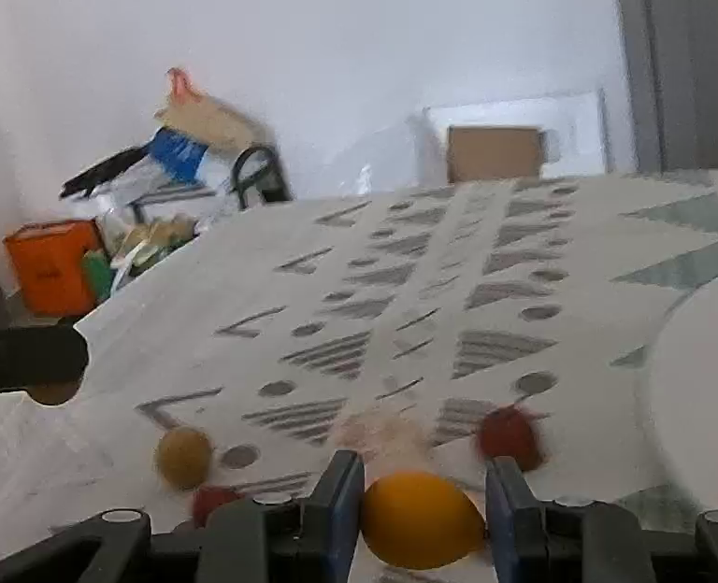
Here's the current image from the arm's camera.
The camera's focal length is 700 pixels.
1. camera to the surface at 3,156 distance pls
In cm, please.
253.2cm.
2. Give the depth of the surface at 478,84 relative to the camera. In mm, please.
1719mm.
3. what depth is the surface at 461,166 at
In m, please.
1.776m.
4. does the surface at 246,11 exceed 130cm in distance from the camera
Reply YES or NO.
YES.
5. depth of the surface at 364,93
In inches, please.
73.1in.
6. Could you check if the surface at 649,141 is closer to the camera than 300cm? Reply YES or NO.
YES.
